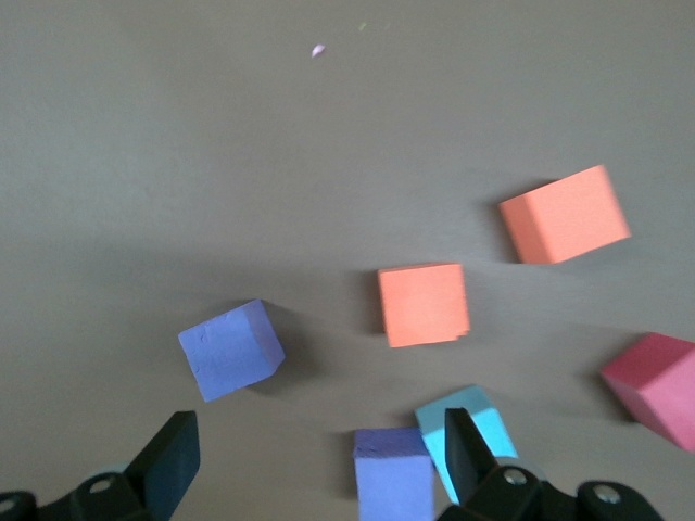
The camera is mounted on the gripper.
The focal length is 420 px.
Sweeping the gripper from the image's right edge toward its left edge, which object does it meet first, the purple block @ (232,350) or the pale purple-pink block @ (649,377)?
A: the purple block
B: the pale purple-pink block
B
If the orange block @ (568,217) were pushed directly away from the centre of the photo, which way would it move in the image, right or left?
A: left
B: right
B
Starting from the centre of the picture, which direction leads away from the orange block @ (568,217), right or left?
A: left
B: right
A
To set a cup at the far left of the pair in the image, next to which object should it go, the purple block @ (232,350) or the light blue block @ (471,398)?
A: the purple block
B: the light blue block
A
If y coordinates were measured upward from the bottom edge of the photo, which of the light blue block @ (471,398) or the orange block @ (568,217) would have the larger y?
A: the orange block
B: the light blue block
A
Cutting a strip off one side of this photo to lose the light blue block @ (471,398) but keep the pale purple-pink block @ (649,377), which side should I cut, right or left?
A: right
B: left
B
